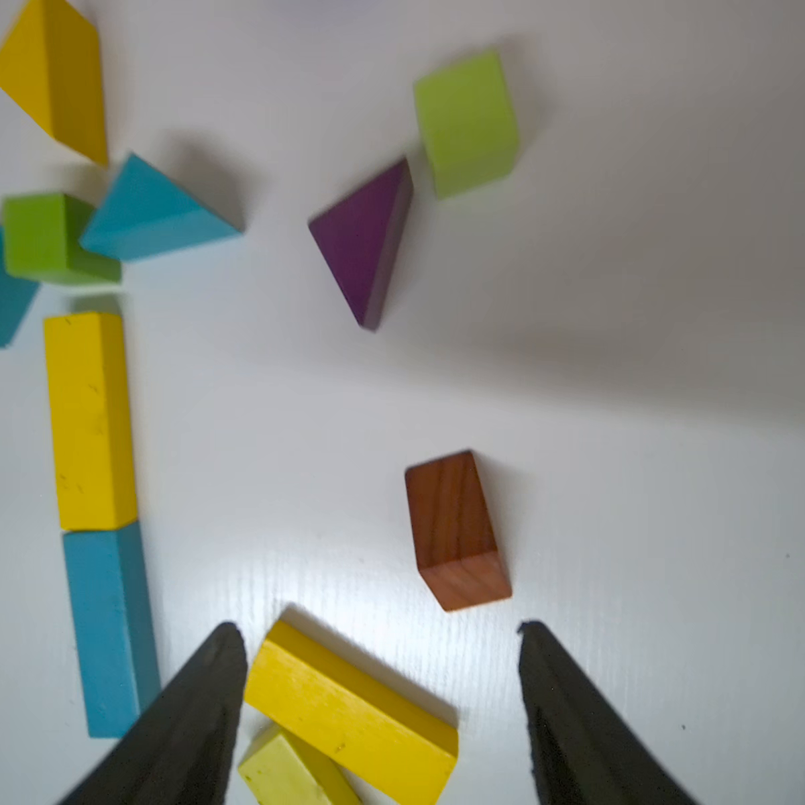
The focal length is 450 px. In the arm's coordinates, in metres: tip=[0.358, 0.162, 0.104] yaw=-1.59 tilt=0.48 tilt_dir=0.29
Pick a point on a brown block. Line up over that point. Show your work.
Brown block: at (460, 565)
Going straight down, the gripper lands at: (407, 532)
Offset right in the picture ≈ 0.020 m
Offset up in the picture ≈ -0.009 m
Picture right, in the arm's axes = (cos(yaw), sin(yaw)) = (cos(-1.59), sin(-1.59)) = (-0.019, -1.000)
Picture up, in the arm's axes = (-sin(yaw), cos(yaw)) = (1.000, -0.019)
Move = offset right * picture right + offset up * picture up = 0.020 * (-0.019, -1.000) + (-0.009) * (1.000, -0.019) = (-0.009, -0.020) m
New position = tip + move = (0.358, 0.162) + (-0.009, -0.020) = (0.349, 0.142) m
Length of the move = sqrt((-0.009)^2 + (-0.020)^2) = 0.022 m
Lined up before the move (within 0.02 m)? 0.022 >= 0.02, so no
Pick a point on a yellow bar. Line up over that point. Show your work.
Yellow bar: at (84, 339)
Going straight down, the gripper lands at: (407, 532)
Offset right in the picture ≈ -0.144 m
Offset up in the picture ≈ 0.070 m
Picture right, in the arm's axes = (cos(yaw), sin(yaw)) = (cos(-1.59), sin(-1.59)) = (-0.019, -1.000)
Picture up, in the arm's axes = (-sin(yaw), cos(yaw)) = (1.000, -0.019)
Move = offset right * picture right + offset up * picture up = -0.144 * (-0.019, -1.000) + 0.070 * (1.000, -0.019) = (0.073, 0.143) m
New position = tip + move = (0.358, 0.162) + (0.073, 0.143) = (0.431, 0.305) m
Length of the move = sqrt(0.073^2 + 0.143^2) = 0.161 m
Lined up before the move (within 0.02 m)? 0.161 >= 0.02, so no
